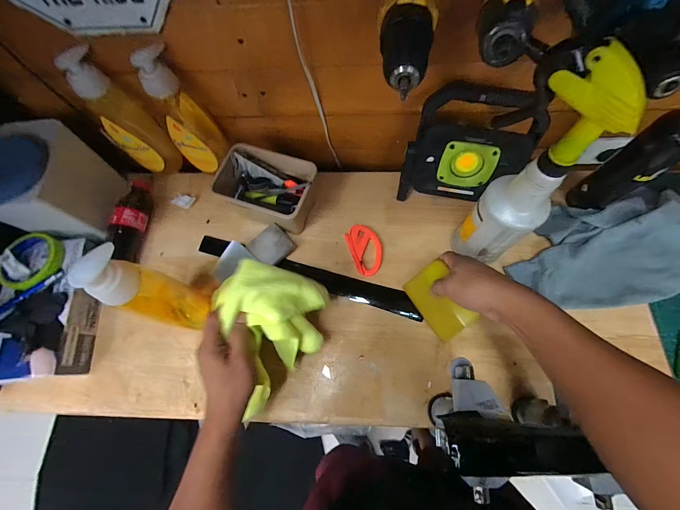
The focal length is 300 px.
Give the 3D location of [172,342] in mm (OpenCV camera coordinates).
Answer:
(-291, 153, 519)

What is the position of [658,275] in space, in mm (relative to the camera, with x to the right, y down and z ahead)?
(514, 34, 481)

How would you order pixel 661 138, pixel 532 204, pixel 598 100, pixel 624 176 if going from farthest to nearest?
pixel 624 176 > pixel 661 138 > pixel 532 204 > pixel 598 100

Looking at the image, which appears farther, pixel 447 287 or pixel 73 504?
pixel 73 504

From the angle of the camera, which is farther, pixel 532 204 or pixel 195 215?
pixel 195 215

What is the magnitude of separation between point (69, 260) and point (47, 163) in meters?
0.15

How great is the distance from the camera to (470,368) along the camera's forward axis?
36.1 cm

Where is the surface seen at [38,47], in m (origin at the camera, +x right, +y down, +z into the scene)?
(-0.444, -0.306, 0.439)

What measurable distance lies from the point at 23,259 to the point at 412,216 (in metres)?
0.66

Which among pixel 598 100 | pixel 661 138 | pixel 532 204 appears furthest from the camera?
pixel 661 138

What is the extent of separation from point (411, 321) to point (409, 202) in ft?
0.75

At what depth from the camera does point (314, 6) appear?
1.315 ft

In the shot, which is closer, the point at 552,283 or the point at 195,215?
the point at 552,283

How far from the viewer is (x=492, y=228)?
412 millimetres

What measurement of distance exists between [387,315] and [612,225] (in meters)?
0.42

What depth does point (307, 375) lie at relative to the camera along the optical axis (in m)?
0.47

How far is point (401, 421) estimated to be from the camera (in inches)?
17.62

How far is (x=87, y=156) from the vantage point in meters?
0.58

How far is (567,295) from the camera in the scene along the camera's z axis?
488 millimetres

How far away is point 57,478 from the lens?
1179 millimetres

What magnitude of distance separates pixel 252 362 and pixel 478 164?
451 mm

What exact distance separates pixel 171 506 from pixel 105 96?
0.56 meters

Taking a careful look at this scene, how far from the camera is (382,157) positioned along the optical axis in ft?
2.10
